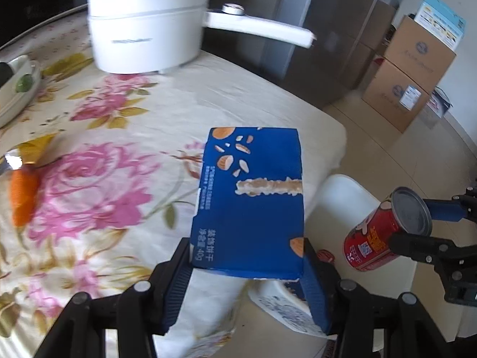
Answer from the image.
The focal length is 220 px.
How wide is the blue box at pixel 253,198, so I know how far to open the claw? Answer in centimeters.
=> Best guess: 5.5 cm.
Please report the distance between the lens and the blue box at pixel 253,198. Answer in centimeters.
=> Estimated at 11.3 cm.
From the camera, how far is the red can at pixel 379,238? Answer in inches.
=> Its depth is about 5.9 in.
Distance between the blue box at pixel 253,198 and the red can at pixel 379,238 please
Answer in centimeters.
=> The distance is about 11.7 cm.
